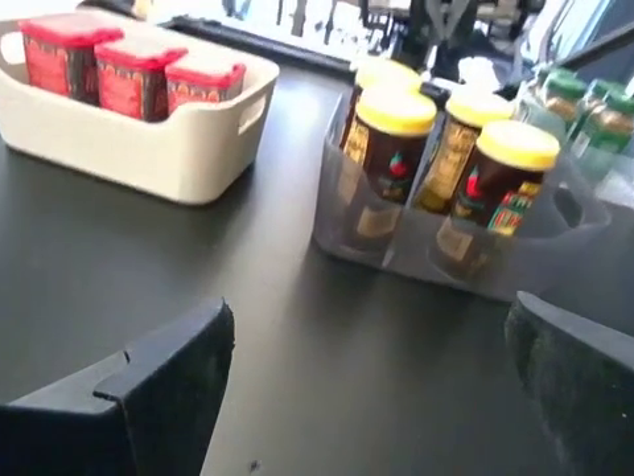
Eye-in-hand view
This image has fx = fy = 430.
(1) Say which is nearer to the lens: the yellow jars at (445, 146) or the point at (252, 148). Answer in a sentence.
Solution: Comparing the yellow jars at (445, 146) with the point at (252, 148), the nearer to the camera is the yellow jars at (445, 146).
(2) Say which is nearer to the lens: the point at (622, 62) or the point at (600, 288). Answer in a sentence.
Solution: Comparing the point at (622, 62) with the point at (600, 288), the nearer to the camera is the point at (600, 288).
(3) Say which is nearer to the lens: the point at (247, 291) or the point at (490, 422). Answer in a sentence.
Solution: Comparing the point at (247, 291) with the point at (490, 422), the nearer to the camera is the point at (490, 422).
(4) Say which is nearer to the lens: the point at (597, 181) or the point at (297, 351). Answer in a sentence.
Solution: Comparing the point at (597, 181) with the point at (297, 351), the nearer to the camera is the point at (297, 351).
